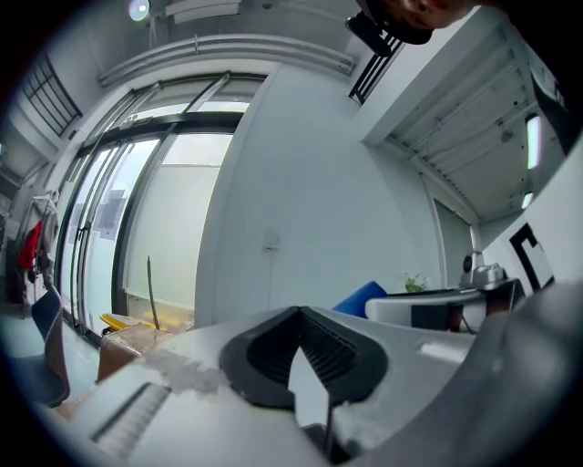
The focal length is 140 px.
Q: the spot at pixel (269, 204) vs the spot at pixel (226, 123), which is further away
A: the spot at pixel (226, 123)
Q: Now find how far the spot at pixel (274, 169) is from the spot at pixel (333, 219). I need it in mm.
A: about 502mm
Q: Which is further off, the spot at pixel (396, 190) or the spot at pixel (359, 199)?
A: the spot at pixel (396, 190)
Q: What's the depth of the spot at pixel (333, 219) in this frame, in mm?
A: about 850mm
